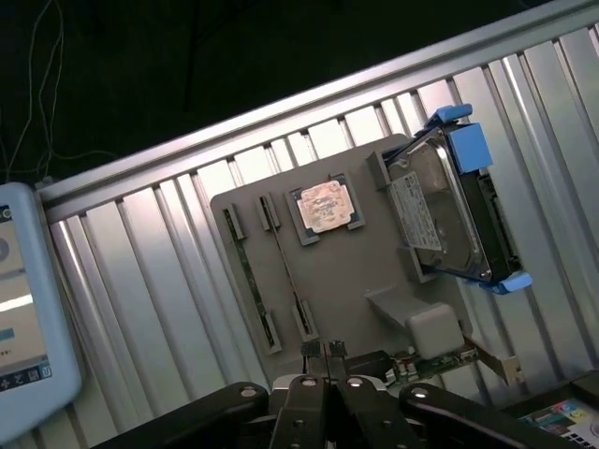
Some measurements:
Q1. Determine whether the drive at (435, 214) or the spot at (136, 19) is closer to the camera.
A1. drive at (435, 214)

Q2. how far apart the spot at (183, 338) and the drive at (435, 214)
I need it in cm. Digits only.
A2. 26.6

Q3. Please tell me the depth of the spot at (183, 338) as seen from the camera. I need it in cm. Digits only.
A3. 36.7

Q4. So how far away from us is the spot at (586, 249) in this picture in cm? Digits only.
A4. 37.5

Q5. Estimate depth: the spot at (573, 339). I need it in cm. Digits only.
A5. 37.3

